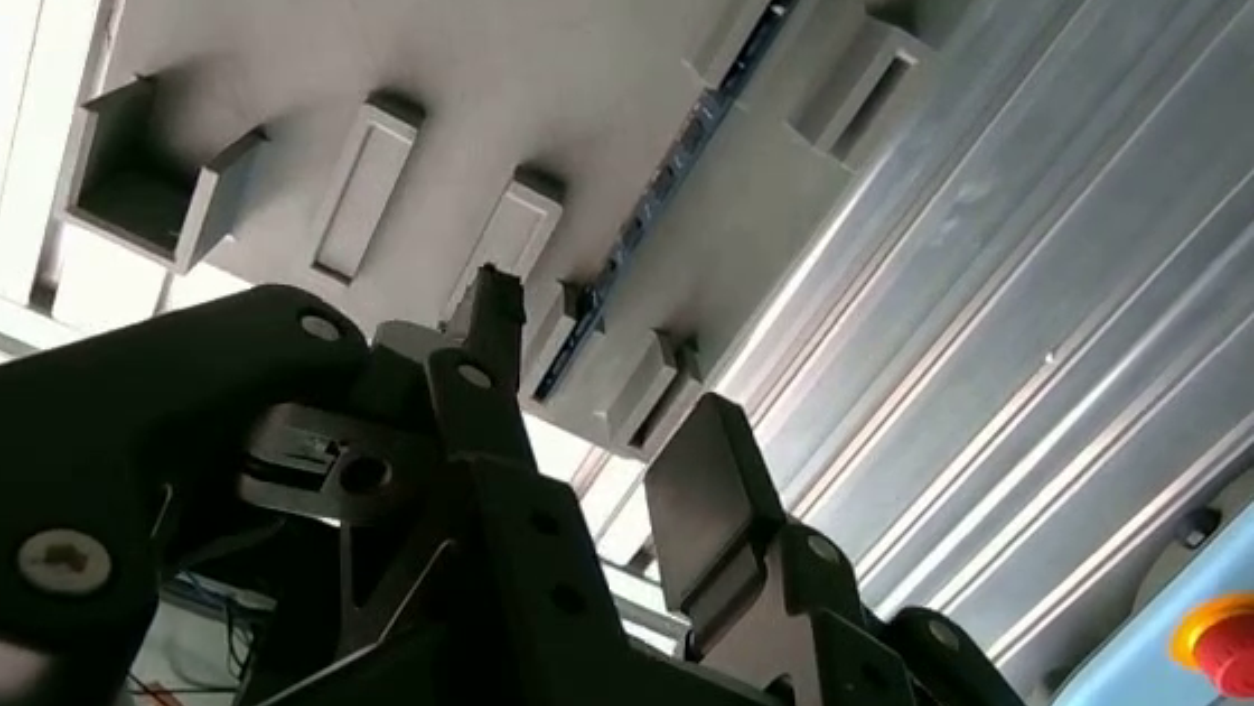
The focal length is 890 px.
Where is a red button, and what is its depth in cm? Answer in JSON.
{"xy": [1226, 646], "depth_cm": 30.0}
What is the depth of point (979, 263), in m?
0.29
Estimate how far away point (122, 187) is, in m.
0.26
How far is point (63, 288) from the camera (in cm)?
30.1
